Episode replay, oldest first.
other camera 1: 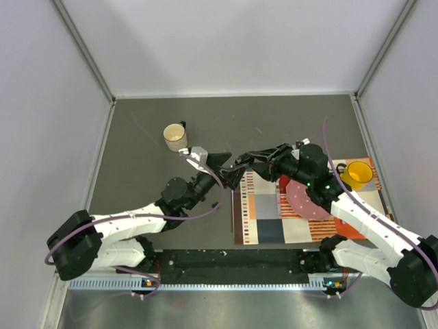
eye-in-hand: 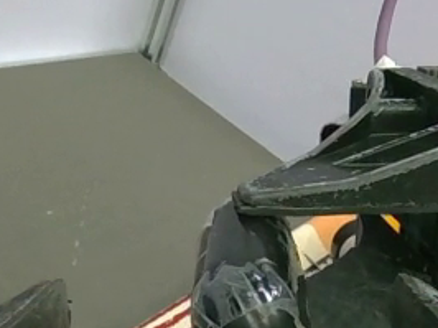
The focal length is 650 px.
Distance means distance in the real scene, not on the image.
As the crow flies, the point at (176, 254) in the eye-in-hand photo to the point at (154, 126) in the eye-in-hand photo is 0.221m.
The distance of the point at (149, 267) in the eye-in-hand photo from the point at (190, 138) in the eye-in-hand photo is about 0.241m.
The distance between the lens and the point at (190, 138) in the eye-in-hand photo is 0.751m.
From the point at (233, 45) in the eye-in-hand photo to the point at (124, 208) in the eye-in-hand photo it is 0.357m.
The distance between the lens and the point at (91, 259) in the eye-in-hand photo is 0.525m.
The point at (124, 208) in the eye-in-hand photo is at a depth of 0.597m.
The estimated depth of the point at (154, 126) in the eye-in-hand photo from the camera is 0.748m.
